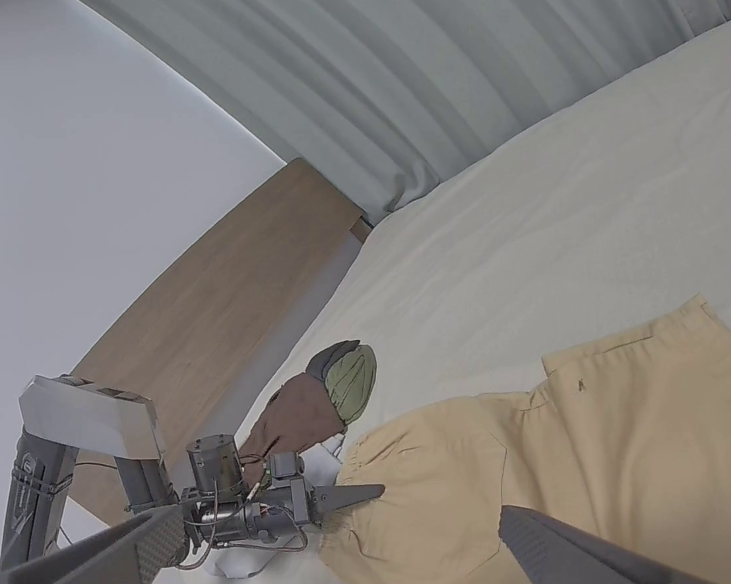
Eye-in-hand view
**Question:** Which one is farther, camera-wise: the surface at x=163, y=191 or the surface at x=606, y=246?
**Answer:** surface at x=163, y=191

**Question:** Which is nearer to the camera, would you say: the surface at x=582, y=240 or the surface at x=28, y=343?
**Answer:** surface at x=582, y=240

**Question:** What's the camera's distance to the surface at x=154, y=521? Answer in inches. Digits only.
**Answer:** 2.6

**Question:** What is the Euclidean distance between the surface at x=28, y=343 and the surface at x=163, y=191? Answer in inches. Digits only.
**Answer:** 27.7

